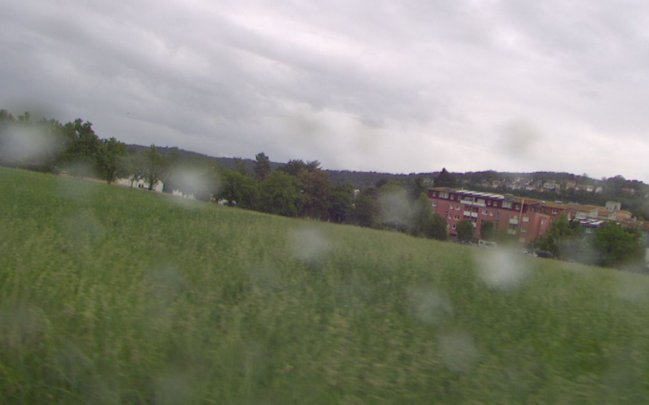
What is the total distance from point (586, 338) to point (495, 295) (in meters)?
3.31

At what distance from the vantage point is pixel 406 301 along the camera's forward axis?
8.24 m

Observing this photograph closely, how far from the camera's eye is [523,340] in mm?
6696

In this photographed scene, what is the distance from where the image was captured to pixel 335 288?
25.4ft

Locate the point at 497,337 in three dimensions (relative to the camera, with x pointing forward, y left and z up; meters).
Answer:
(6.50, -1.75, -1.31)

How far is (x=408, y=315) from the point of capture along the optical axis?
7307 mm

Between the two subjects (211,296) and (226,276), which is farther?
(226,276)

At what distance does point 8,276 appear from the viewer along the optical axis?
19.1 feet

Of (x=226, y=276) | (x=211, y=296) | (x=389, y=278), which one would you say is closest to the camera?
(x=211, y=296)

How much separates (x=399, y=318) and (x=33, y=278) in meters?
3.79

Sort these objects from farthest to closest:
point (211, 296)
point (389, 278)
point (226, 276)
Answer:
point (389, 278)
point (226, 276)
point (211, 296)

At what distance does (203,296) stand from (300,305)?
1.06m

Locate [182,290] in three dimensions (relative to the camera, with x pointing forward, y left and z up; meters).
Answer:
(7.27, 1.57, -0.95)

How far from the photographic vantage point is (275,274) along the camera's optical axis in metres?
8.05

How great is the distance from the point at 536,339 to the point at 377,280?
11.6 ft

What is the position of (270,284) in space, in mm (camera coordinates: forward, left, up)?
(7688, 625, -931)

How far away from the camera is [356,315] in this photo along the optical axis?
729 centimetres

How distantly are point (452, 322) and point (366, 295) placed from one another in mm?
1947

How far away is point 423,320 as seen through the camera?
671 centimetres

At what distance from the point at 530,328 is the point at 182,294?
3.87 meters

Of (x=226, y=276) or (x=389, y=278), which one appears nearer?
(x=226, y=276)

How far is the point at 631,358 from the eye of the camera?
5949 millimetres
